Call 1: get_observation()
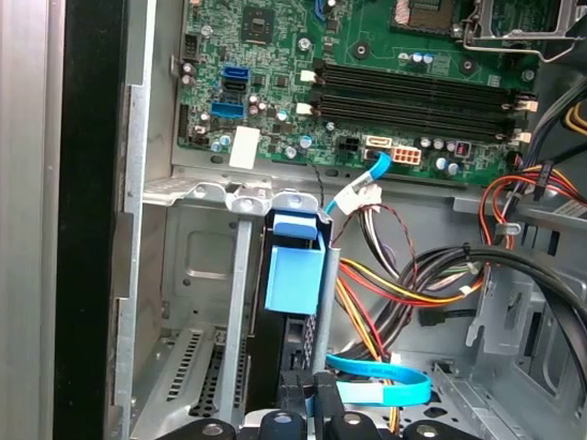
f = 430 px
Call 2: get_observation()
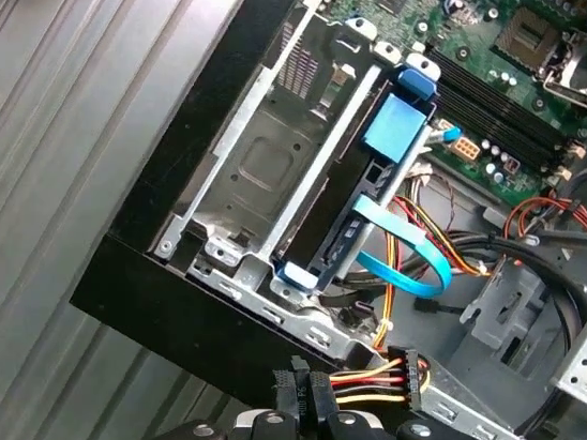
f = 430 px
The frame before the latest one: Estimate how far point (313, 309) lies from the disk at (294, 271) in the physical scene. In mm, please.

17

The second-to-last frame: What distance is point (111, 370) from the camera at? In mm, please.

156

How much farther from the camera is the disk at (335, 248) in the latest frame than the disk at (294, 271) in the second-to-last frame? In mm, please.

40

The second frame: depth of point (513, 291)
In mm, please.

311

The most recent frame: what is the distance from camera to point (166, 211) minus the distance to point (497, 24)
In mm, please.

-169

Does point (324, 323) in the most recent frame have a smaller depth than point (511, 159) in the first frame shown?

Yes

